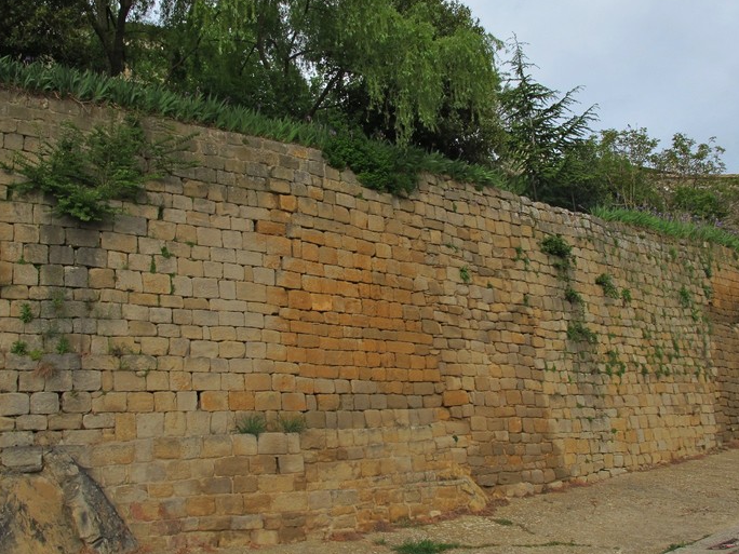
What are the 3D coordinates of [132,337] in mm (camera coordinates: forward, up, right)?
(8843, -616, -2415)

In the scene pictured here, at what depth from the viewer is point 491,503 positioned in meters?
11.5

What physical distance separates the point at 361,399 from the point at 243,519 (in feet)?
7.37

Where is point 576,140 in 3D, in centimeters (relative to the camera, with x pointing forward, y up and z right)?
(2072, 327, 497)

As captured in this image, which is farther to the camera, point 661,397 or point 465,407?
point 661,397

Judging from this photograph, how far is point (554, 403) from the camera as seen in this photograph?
1327 centimetres

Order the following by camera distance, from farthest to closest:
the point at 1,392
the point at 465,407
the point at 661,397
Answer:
the point at 661,397 > the point at 465,407 > the point at 1,392

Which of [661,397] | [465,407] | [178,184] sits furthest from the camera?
[661,397]

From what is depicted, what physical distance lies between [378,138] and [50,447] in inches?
279

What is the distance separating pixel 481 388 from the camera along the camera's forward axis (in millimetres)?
12152

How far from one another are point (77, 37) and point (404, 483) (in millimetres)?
7708

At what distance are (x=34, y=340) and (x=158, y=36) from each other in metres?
7.54

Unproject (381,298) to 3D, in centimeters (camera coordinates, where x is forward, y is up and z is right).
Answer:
(1112, -28, 16)

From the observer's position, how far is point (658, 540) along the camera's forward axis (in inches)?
368

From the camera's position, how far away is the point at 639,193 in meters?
22.9

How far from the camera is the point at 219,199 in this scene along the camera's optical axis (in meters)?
9.84

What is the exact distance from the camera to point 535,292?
13.6m

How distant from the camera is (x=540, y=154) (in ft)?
65.8

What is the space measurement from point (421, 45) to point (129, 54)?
493cm

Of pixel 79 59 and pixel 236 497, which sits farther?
pixel 79 59

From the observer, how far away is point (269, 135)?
10.5 metres

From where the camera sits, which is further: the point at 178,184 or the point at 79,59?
the point at 79,59

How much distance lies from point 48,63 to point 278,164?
3842mm
